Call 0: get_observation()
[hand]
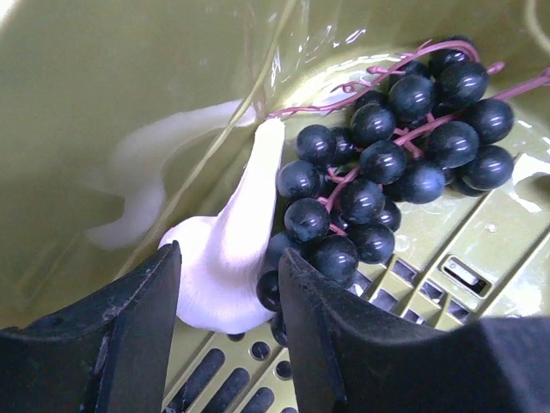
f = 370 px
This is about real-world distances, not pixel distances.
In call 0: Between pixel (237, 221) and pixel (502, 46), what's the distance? 128 mm
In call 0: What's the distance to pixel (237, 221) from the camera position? 157 mm
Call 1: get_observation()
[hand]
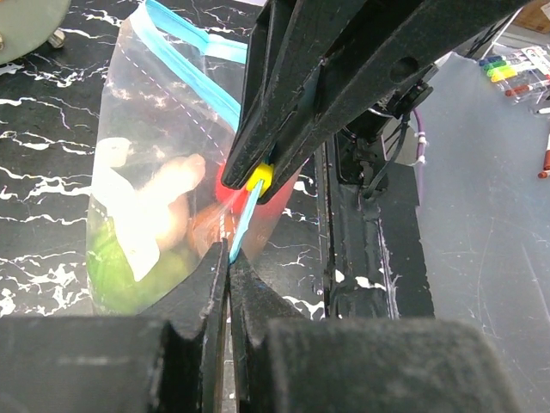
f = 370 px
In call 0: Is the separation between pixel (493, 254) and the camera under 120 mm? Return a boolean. False
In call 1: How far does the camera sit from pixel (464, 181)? 562 mm
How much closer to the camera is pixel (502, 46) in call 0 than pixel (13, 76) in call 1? 266 mm
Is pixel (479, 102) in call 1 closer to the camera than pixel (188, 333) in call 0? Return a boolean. False
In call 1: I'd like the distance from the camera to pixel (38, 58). 448 mm
